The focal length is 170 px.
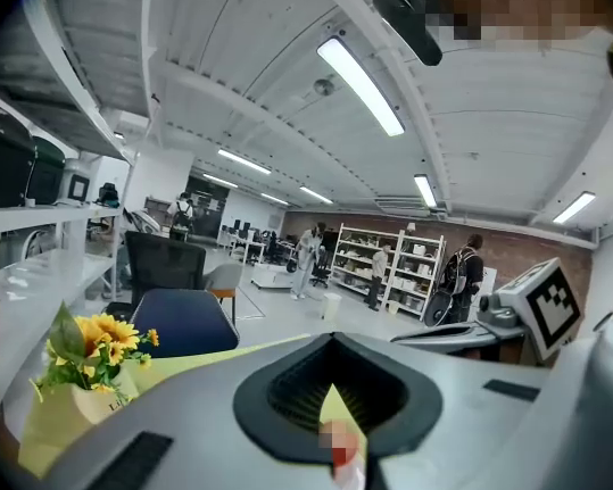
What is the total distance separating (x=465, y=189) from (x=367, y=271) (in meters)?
3.071

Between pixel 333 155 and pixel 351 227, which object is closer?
pixel 333 155

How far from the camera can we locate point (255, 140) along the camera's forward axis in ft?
10.580

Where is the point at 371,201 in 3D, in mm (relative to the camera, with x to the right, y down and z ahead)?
(1896, -1297, 4781)

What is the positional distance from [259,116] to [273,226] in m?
3.486

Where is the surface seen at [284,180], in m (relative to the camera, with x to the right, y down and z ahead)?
(-0.680, -1.980, 5.115)

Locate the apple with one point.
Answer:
[344, 448]

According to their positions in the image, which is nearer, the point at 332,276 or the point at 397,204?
the point at 397,204

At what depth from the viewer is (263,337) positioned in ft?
5.847

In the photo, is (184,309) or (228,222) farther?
(228,222)

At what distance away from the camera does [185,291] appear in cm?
64.1

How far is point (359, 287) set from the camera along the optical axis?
4.765 metres

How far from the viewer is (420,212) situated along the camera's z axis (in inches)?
150.61

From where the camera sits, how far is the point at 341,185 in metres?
4.513

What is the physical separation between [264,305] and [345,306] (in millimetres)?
1726

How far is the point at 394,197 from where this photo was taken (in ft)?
13.308

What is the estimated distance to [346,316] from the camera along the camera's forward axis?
292.5 cm

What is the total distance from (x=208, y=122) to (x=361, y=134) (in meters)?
2.893
